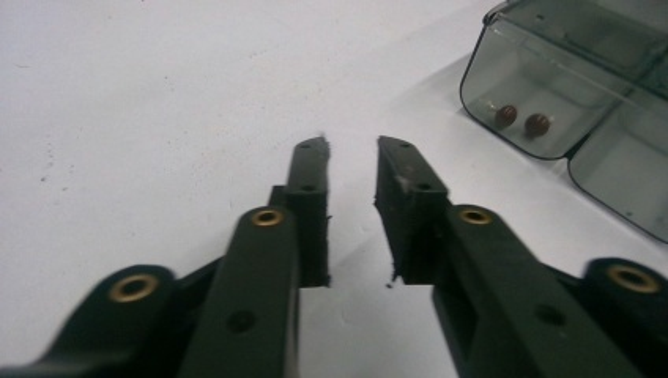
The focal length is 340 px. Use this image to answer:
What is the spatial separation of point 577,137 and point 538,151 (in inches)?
0.75

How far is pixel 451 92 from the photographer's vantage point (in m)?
0.192

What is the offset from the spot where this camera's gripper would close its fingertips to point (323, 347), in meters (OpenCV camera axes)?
(-0.008, 0.055, 0.001)

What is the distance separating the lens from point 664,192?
15.9cm

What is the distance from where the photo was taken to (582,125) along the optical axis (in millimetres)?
142

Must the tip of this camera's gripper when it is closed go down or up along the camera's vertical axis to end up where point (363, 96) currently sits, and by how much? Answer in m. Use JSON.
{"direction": "up", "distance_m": 0.045}

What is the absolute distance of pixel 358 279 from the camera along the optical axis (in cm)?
12.3

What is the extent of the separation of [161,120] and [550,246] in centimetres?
17.9

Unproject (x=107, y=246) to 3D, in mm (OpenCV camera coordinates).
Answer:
(-81, 20, 121)

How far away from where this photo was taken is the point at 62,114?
155 mm

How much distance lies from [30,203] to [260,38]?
143 millimetres

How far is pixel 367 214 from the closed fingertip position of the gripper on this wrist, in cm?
3.6

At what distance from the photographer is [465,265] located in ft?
0.215

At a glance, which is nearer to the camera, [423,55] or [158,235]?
[158,235]

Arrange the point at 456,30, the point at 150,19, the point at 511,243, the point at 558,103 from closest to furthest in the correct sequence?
the point at 511,243
the point at 558,103
the point at 150,19
the point at 456,30

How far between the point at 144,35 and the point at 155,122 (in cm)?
7.5

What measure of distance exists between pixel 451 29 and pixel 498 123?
0.326 ft

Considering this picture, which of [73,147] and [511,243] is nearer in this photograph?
[511,243]

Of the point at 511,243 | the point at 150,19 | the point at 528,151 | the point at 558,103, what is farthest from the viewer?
the point at 150,19

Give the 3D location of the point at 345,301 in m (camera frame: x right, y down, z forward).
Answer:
(0.004, 0.039, 0.118)

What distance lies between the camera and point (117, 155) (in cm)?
14.4

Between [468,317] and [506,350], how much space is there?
0.056 feet

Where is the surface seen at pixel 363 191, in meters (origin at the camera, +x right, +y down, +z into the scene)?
(0.012, 0.001, 0.146)

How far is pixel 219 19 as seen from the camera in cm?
21.4

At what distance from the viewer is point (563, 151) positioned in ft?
0.515

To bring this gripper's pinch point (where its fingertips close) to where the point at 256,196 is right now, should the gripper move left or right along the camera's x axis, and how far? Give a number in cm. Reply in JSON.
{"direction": "left", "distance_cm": 3.7}

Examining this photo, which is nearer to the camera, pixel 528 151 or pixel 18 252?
pixel 18 252
